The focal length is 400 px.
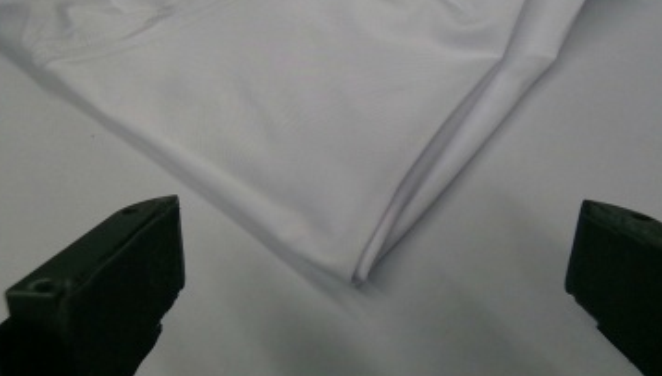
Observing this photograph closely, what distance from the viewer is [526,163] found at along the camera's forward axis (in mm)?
145

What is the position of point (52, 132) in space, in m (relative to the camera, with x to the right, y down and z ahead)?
(-0.117, -0.023, 0.169)

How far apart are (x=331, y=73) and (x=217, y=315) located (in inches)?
4.08

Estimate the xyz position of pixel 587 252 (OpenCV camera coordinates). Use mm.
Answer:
(49, 12, 77)

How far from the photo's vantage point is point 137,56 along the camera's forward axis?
17.7cm

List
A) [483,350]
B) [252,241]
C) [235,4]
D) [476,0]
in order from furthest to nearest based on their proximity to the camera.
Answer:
1. [235,4]
2. [476,0]
3. [252,241]
4. [483,350]

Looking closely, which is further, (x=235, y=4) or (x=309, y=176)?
(x=235, y=4)

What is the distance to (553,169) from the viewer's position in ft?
0.470

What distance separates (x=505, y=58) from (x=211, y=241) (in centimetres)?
13.6

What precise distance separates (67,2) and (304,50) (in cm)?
11.6

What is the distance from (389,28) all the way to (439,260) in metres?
0.107

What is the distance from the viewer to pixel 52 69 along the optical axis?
0.173 meters

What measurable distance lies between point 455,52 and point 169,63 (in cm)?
12.3

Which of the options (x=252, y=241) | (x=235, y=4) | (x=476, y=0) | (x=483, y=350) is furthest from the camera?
(x=235, y=4)

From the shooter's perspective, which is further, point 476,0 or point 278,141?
point 476,0

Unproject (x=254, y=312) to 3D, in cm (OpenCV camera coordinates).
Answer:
(-2.3, 3.8, 12.3)

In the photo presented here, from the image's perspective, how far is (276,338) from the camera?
119 mm

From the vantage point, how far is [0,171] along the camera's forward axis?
15.9 centimetres

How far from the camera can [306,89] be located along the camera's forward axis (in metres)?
0.163

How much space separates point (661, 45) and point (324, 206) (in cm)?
16.8

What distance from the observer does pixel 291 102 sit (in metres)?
0.160

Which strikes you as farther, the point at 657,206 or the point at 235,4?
the point at 235,4

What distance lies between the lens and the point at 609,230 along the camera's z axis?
0.071 metres
